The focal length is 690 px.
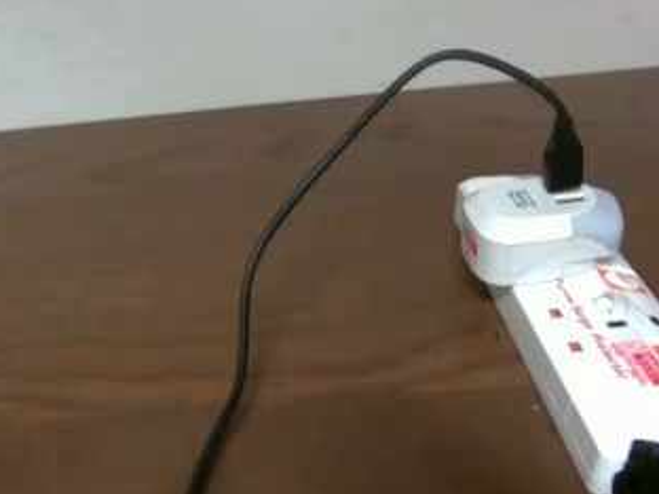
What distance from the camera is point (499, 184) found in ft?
1.130

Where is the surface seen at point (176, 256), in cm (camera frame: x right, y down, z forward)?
(-9.5, 0.6, 41.4)

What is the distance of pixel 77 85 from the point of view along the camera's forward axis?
0.571m

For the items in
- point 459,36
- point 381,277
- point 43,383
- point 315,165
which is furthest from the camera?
point 459,36

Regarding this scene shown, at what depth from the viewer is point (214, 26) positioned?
0.560 metres

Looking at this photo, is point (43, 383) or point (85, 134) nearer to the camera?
point (43, 383)

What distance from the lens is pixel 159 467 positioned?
0.282 meters

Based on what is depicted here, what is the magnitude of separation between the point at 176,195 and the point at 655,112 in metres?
0.365

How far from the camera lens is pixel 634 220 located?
0.425 metres

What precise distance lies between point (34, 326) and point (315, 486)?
18.8 centimetres

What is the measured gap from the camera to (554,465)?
11.02 inches

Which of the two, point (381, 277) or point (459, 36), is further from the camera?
point (459, 36)

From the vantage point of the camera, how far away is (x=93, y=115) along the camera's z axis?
1.931ft

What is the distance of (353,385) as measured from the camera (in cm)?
32.0

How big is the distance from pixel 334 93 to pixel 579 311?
1.137 ft

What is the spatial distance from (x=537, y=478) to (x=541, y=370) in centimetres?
5.0

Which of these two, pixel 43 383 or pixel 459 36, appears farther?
pixel 459 36

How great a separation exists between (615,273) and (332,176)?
210 millimetres

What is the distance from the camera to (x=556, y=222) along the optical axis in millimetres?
326

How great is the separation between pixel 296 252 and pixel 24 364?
166 millimetres

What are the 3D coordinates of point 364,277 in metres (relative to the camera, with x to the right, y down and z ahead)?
(0.018, 0.017, 0.389)

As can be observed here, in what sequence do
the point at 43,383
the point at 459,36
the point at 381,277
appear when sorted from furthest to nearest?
the point at 459,36 > the point at 381,277 > the point at 43,383

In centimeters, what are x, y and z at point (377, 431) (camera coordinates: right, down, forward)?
(2.0, 8.0, 29.6)
